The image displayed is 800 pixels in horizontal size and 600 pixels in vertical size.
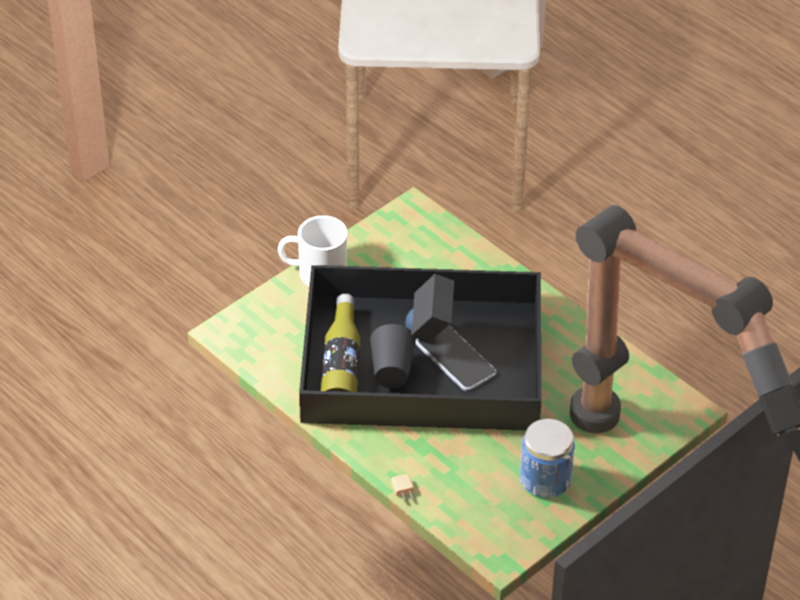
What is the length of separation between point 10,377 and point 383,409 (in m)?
1.375

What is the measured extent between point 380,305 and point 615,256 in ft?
1.962

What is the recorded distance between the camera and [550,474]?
355.5 cm

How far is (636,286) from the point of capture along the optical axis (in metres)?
4.992

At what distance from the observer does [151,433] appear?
15.355 ft

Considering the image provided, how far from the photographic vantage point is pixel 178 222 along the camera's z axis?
5127mm

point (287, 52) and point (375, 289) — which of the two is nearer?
point (375, 289)

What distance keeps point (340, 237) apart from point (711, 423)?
73.4 cm

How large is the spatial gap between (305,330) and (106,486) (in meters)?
0.992

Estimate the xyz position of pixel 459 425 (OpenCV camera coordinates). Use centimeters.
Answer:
(9.9, 20.9, 370.1)

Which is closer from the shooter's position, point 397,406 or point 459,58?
point 397,406

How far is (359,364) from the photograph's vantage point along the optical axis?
3.802 m

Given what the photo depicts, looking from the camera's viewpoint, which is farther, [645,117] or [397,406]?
[645,117]

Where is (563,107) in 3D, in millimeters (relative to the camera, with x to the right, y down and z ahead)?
(399, -469, 5417)

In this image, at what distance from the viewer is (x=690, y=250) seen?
507.3 cm

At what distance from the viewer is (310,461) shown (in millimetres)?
4629

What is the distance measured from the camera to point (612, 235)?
11.167 feet

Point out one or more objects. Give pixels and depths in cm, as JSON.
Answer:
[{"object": "plug", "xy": [403, 486], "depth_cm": 359.9}, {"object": "phone", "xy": [458, 359], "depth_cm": 380.0}]
